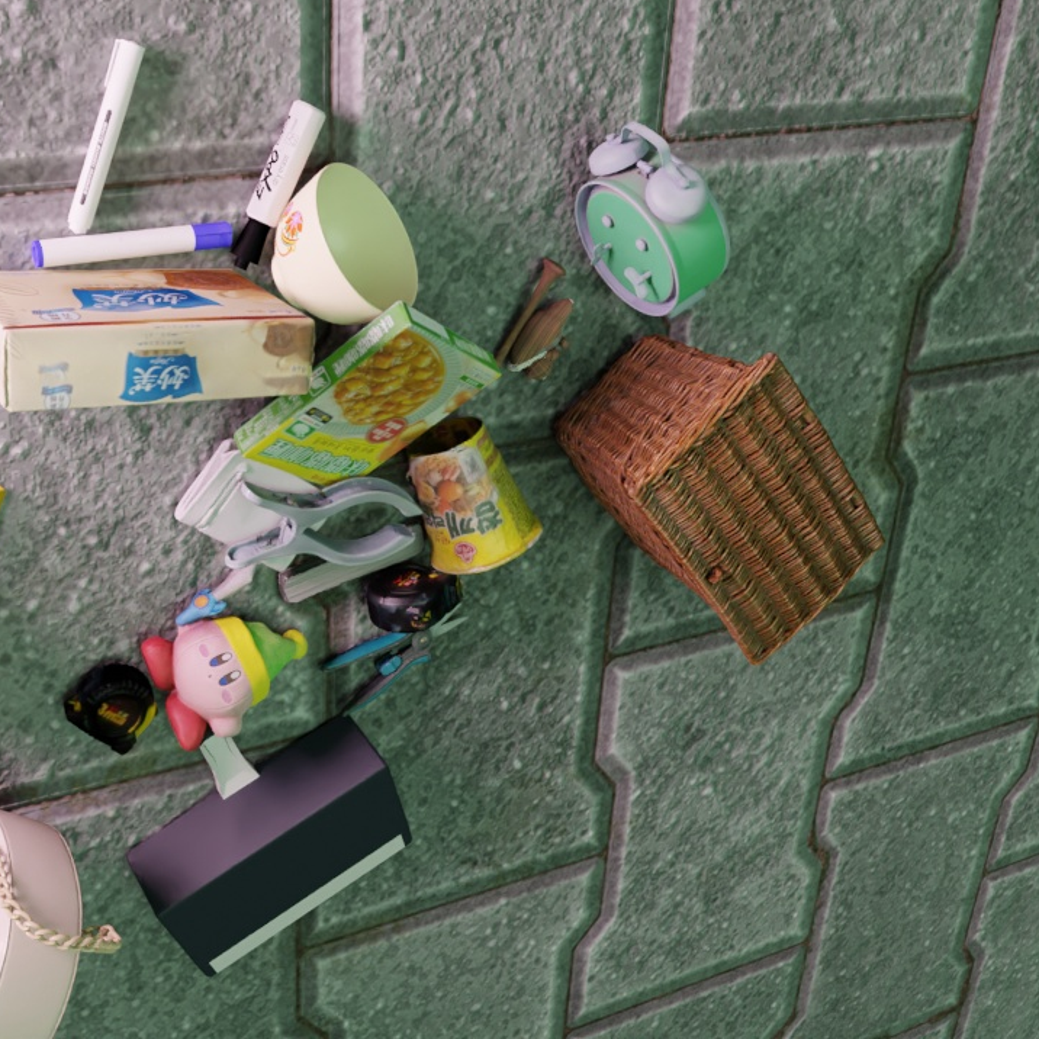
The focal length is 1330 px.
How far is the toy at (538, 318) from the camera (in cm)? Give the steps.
Opposite edges: (562, 268), (510, 371)
Actual span across the line of sight ≈ 9.6 cm
Span in pixels = sqrt((562 - 510)^2 + (371 - 268)^2) = 115 px
Depth = focal length * actual span / span in pixels = 1330 * 9.6 / 115 = 111.0 cm
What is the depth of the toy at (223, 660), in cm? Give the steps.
Opposite edges: (292, 628), (186, 749)
Actual span across the line of sight ≈ 13.3 cm
Span in pixels = sqrt((292 - 186)^2 + (749 - 628)^2) = 161 px
Depth = focal length * actual span / span in pixels = 1330 * 13.3 / 161 = 109.9 cm
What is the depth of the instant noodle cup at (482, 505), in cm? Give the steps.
Opposite edges: (427, 431), (504, 565)
Actual span across the line of sight ≈ 12.9 cm
Span in pixels = sqrt((504 - 427)^2 + (565 - 431)^2) = 155 px
Depth = focal length * actual span / span in pixels = 1330 * 12.9 / 155 = 110.7 cm
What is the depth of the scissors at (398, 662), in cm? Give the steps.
Opposite edges: (342, 712), (467, 616)
Actual span across the line of sight ≈ 14.1 cm
Span in pixels = sqrt((467 - 342)^2 + (712 - 616)^2) = 158 px
Depth = focal length * actual span / span in pixels = 1330 * 14.1 / 158 = 118.7 cm
